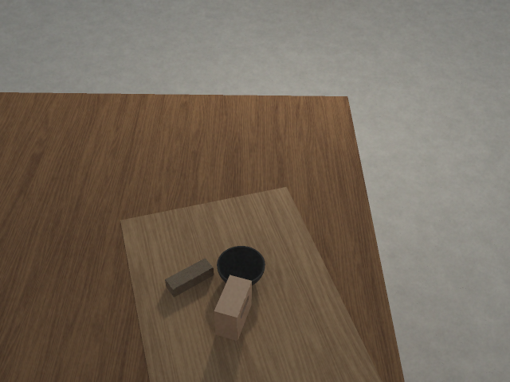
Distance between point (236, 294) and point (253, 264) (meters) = 0.135
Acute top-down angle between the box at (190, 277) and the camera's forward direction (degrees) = 53
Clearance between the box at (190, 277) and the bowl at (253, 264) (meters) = 0.012
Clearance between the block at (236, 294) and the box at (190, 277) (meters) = 0.066
